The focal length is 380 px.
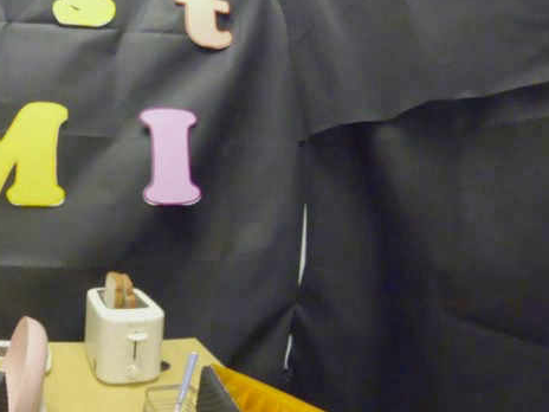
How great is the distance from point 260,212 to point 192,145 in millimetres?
302

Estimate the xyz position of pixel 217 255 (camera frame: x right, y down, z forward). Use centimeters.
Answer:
(-16.2, 16.0, 107.8)

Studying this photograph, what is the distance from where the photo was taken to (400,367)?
2.657 feet

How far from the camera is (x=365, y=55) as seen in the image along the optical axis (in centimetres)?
94.1

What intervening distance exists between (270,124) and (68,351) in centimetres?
92.4

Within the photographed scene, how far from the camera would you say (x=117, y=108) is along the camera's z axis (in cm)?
93.8

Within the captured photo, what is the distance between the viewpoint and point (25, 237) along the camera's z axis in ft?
2.545

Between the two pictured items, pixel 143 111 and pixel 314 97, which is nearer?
pixel 143 111

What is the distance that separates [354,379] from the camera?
0.930 m

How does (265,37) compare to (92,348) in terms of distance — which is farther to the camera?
(265,37)

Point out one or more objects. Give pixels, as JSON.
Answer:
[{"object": "spoon", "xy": [185, 385]}]

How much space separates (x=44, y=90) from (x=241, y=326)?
955 millimetres

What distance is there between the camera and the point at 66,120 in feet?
2.799

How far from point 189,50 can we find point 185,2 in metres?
0.212

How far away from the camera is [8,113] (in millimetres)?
761

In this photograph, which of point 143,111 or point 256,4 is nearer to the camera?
point 143,111

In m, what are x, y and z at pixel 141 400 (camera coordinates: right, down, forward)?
(-0.197, 0.388, 0.552)

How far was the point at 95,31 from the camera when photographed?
0.907m
